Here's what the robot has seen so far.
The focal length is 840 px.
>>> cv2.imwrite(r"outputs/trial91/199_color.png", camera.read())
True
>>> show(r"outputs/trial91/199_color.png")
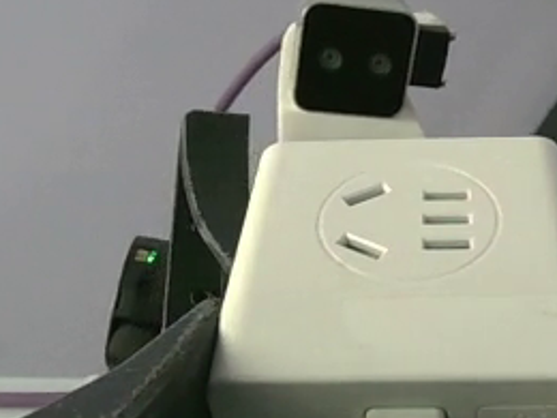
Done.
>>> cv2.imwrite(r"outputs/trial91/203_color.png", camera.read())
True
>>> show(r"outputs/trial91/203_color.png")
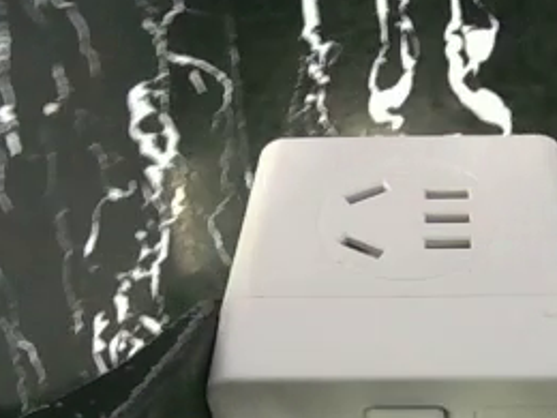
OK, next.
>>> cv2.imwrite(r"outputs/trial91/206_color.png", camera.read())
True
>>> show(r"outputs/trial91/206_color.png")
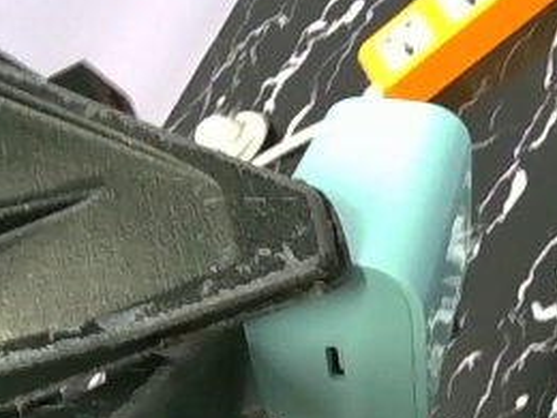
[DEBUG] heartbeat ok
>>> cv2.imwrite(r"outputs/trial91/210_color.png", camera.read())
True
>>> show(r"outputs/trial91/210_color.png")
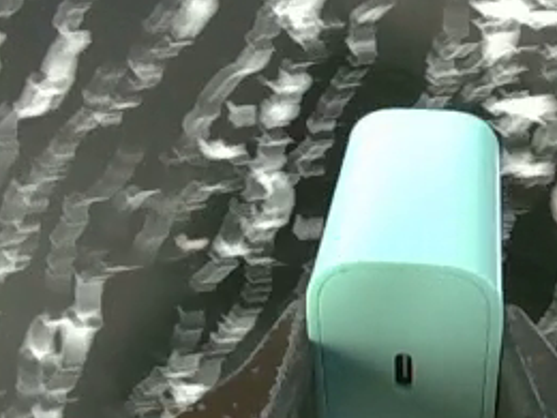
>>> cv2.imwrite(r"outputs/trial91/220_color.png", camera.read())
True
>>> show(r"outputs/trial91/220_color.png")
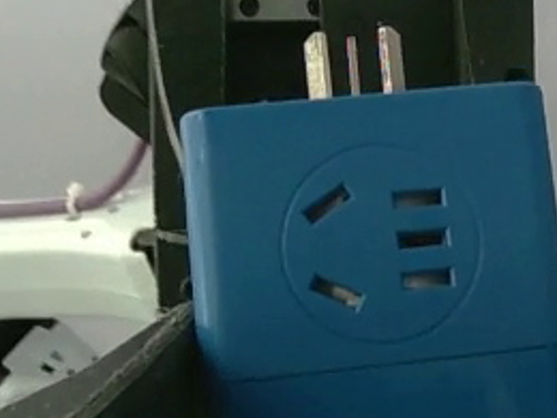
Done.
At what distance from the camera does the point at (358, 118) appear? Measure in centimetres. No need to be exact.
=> 13
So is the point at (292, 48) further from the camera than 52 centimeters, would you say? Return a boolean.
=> false
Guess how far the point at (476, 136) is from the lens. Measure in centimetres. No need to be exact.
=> 13
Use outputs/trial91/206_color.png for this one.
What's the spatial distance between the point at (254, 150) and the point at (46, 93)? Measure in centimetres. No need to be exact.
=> 48
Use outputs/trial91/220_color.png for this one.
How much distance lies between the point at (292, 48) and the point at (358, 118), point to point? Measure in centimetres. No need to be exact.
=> 13
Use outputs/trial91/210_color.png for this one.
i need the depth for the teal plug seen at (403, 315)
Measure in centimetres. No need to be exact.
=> 12
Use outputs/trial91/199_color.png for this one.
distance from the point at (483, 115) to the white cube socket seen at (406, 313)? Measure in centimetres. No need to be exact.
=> 87
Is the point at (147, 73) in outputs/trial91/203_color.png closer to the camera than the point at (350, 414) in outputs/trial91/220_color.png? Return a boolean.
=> false
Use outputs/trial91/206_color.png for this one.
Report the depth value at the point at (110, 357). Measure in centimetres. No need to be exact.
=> 11
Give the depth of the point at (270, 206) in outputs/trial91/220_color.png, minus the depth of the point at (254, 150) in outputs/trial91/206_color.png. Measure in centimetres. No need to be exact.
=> -48
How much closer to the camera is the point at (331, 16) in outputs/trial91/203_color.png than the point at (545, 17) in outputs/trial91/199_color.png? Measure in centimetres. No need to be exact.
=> 58
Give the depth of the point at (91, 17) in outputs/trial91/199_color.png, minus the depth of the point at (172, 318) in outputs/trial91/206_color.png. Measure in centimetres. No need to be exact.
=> 70
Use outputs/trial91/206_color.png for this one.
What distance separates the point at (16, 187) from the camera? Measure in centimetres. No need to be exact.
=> 13
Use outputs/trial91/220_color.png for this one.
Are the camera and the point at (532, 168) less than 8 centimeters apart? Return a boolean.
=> false
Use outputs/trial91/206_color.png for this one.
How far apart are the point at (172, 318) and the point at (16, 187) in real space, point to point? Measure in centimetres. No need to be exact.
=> 3
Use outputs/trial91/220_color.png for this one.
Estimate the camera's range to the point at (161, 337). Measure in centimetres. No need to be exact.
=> 13
